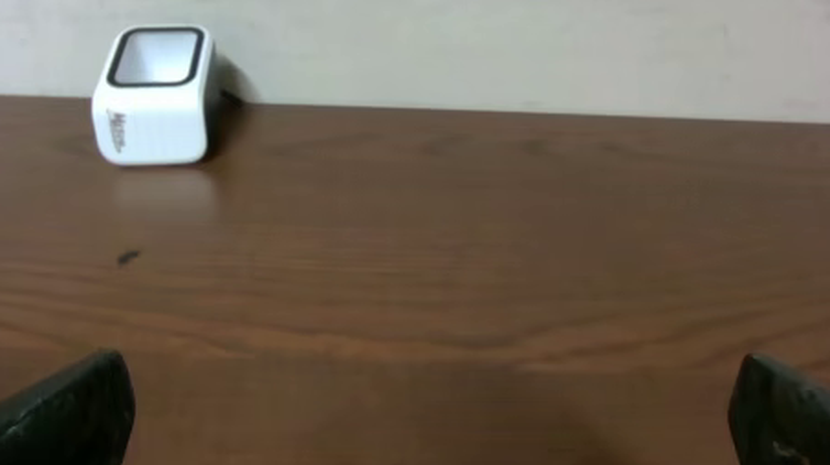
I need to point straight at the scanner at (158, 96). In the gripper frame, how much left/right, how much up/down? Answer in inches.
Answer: left by 8.5 inches, then down by 2.2 inches
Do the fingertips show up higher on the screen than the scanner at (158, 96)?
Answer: no
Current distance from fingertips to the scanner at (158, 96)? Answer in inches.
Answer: 17.6 inches
